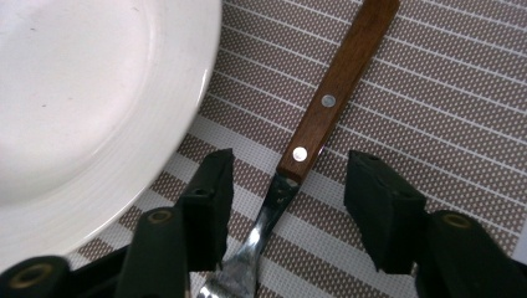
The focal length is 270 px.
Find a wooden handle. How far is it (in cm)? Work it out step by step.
Pixel: (375, 14)
Opposite edges: (323, 79), (350, 93)
Size in pixels = sqrt((350 - 323)^2 + (93 - 79)^2) = 30 px
Physical size: about 1.4 cm
Distance = focal length * physical size / size in pixels = 270 * 1.4 / 30 = 12.6 cm
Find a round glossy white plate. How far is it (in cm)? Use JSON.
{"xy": [107, 61], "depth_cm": 15.1}
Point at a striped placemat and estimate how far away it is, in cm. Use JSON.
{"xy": [434, 116], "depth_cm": 12.6}
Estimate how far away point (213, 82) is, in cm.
14.6
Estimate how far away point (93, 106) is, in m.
0.147
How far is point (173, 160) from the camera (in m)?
0.141
